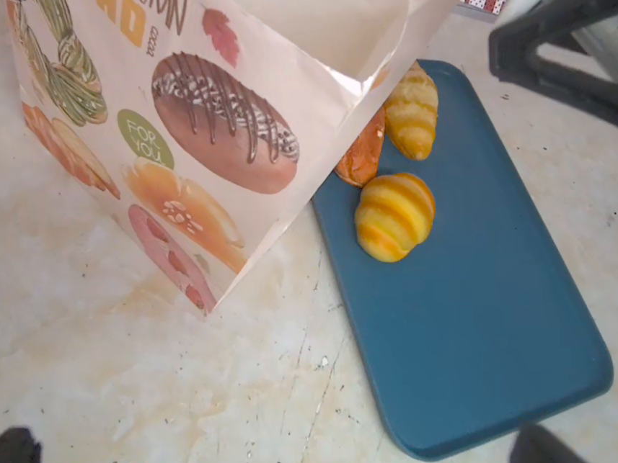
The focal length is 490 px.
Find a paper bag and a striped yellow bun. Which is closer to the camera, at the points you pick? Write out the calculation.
Paper bag: at (203, 81), depth ≈ 19.4 cm
Striped yellow bun: at (396, 212), depth ≈ 42.7 cm
Depths: 19.4 < 42.7
Closer: paper bag
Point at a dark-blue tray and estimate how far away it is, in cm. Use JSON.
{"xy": [477, 338], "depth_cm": 44.5}
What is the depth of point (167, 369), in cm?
35.0
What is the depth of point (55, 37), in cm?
25.7
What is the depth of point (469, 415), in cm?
40.8
